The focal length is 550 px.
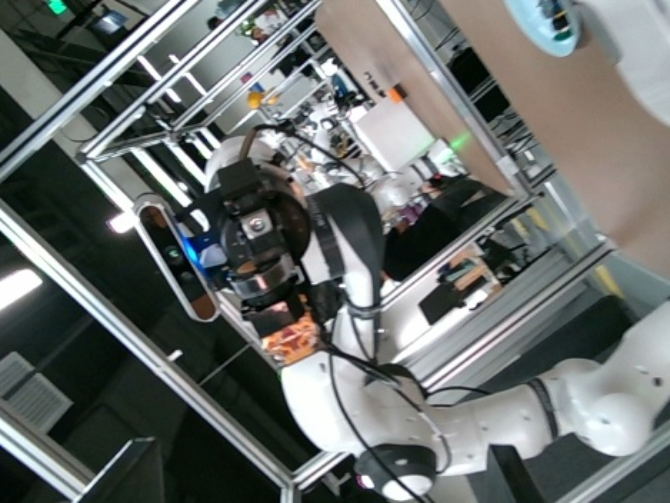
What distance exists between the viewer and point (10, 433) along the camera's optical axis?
969 millimetres

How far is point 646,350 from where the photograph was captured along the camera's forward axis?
0.82 meters

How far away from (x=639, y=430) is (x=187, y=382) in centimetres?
118.0

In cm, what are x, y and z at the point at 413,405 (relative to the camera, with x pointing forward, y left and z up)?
(81.9, -11.8, -23.0)

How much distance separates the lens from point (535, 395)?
88.0 centimetres

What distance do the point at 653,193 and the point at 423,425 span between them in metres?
0.64

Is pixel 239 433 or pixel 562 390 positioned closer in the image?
pixel 562 390

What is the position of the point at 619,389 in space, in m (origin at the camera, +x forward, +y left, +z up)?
(0.801, -0.426, -0.207)

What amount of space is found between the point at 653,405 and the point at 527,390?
0.19 meters

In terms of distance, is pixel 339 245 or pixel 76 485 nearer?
pixel 339 245

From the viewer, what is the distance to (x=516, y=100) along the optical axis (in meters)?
1.34

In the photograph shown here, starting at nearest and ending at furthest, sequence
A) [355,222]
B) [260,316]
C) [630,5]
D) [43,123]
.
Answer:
1. [260,316]
2. [630,5]
3. [355,222]
4. [43,123]

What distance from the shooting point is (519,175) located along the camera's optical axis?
6.922 feet

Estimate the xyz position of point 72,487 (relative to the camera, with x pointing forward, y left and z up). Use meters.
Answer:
(0.999, 0.467, -0.421)

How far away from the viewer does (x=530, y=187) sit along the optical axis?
2149mm

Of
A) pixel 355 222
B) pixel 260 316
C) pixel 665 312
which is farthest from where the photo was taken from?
pixel 665 312

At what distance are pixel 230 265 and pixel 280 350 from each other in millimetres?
64

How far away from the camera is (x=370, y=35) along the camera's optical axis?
8.136ft

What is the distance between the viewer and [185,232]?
442mm

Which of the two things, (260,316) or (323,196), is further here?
(323,196)

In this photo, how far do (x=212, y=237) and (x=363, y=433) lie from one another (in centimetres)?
43.9

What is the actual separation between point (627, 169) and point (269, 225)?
3.039ft

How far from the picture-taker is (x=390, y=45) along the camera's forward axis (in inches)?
88.71
